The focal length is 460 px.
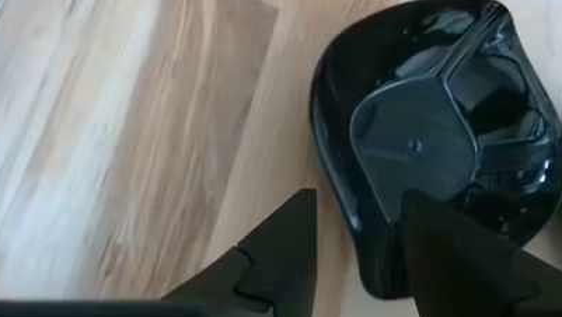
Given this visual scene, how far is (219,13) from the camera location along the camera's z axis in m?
0.15

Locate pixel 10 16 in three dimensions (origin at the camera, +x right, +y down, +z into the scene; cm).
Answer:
(-7.6, -4.0, 13.2)

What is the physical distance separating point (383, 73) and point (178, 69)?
62mm

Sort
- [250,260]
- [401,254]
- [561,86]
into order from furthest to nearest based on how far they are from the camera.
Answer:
[561,86], [401,254], [250,260]

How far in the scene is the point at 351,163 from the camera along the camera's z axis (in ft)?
0.39

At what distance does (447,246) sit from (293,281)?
0.086 feet

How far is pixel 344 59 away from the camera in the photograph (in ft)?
0.42

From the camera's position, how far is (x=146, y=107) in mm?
135

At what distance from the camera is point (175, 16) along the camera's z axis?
14.4 cm

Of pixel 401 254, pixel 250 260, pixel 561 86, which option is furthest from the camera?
pixel 561 86

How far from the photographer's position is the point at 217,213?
0.13 m

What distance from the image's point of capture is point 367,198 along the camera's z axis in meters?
0.12

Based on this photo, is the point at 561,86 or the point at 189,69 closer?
the point at 189,69

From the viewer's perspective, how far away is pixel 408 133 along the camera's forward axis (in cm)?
12.3

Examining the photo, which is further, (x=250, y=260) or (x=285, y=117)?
(x=285, y=117)

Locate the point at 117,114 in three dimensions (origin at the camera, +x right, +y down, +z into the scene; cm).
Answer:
(-4.6, -1.3, 13.3)

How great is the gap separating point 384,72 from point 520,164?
4.7 cm

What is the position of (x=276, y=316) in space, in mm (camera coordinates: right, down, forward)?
(0, 21, 62)

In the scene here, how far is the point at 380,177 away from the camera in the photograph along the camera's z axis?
0.12m

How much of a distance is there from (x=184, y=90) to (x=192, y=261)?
1.97 inches

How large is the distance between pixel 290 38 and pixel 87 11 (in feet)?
0.20

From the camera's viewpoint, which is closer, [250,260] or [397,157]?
[250,260]
